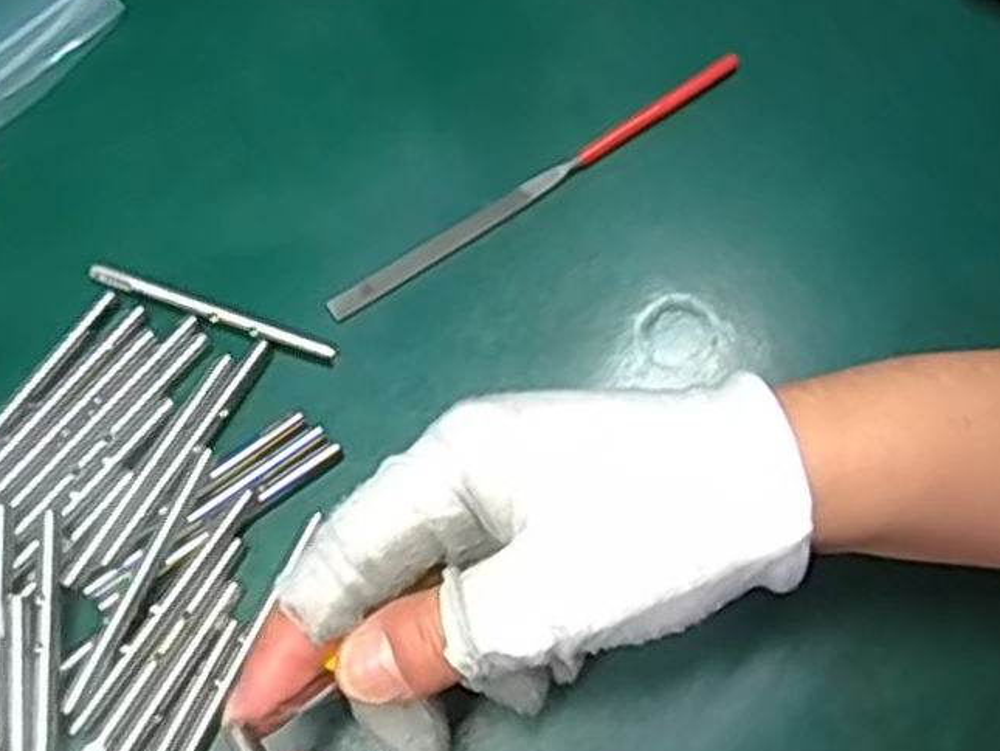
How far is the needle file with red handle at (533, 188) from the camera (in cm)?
36.5
